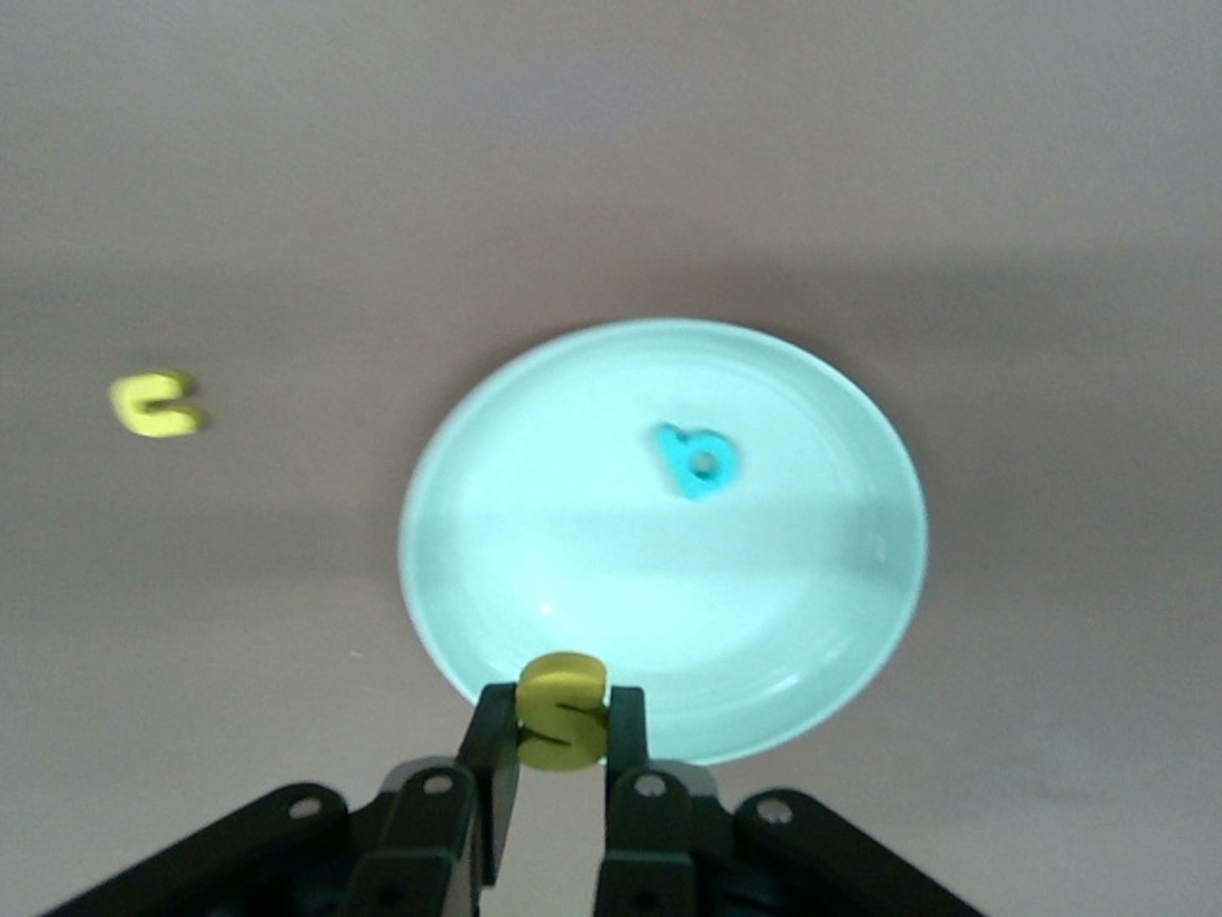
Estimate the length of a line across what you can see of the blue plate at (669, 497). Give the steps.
Real span ≈ 19.4 cm
Edge pixels: (422, 458), (914, 605)
Span in pixels = √((914 - 422)² + (605 - 458)²) = 513 px
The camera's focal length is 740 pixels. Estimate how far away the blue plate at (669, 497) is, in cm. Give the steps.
Distance from the camera = focal length · real span / span in pixels = 740 · 19.4 / 513 = 28.0 cm
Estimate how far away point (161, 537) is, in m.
0.30
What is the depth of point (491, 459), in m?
0.28
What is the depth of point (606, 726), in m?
0.15
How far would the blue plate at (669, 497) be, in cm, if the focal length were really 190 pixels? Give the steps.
Distance from the camera = focal length · real span / span in pixels = 190 · 19.4 / 513 = 7.2 cm
